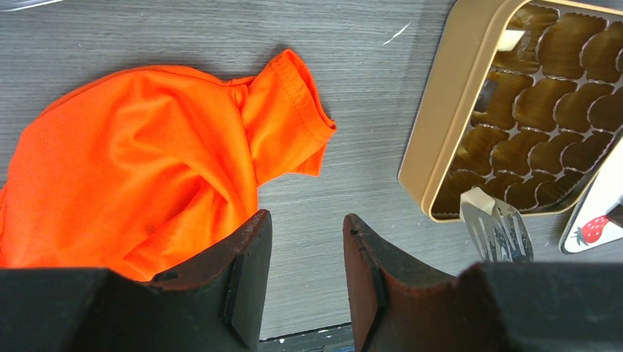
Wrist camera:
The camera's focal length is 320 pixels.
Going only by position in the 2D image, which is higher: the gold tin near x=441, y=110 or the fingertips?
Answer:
The gold tin near x=441, y=110
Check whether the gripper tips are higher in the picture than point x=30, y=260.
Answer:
Yes
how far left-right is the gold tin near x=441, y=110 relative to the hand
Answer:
Right by 10.5 centimetres
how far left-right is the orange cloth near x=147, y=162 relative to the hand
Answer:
Left by 11.4 centimetres
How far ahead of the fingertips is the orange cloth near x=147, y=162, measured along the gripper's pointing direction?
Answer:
7.0 centimetres
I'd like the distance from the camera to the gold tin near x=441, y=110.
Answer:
24.9 centimetres
